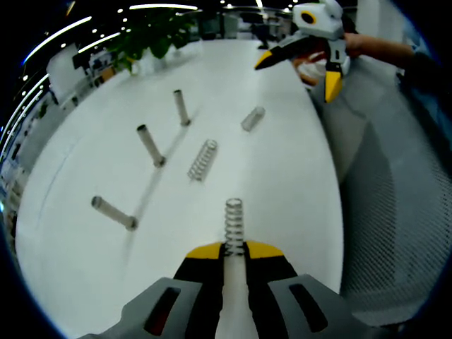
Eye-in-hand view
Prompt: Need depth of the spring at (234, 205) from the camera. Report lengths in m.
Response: Around 0.139 m

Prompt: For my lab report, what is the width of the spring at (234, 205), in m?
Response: Around 0.016 m

